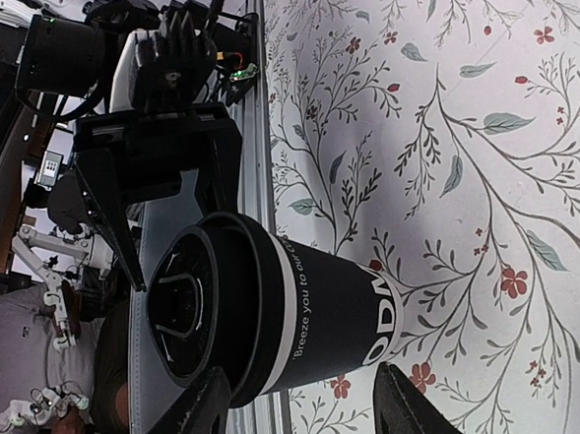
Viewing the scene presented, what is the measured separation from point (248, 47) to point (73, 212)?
2.585 meters

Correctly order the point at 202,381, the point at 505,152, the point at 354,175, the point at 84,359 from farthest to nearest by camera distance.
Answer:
the point at 84,359 > the point at 354,175 > the point at 505,152 > the point at 202,381

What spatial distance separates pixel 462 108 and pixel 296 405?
0.794ft

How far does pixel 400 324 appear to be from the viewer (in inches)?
7.05

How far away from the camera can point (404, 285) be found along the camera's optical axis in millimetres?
191

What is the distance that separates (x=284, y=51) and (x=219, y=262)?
35.5cm

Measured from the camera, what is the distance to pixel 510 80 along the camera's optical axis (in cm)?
15.7

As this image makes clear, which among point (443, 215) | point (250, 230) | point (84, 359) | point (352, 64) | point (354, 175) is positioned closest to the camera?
point (250, 230)

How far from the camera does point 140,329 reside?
0.611 m

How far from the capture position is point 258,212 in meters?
0.341

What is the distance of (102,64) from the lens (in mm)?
200

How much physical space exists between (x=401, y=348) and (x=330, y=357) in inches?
2.70

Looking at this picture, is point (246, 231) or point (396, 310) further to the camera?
point (396, 310)

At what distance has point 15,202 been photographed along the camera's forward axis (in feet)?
9.287

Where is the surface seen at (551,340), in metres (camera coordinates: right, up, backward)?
(0.121, -0.058, -0.115)

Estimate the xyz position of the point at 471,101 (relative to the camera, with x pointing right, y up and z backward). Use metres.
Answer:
(0.112, 0.071, -0.178)

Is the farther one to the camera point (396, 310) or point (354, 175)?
point (354, 175)

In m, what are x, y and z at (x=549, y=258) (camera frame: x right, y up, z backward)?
(0.124, -0.020, -0.126)

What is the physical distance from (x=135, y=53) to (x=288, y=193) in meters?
0.208

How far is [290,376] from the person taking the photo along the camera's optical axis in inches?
4.82

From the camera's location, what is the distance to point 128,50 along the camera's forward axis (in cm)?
13.2

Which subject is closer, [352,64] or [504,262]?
[504,262]

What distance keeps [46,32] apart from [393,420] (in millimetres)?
275
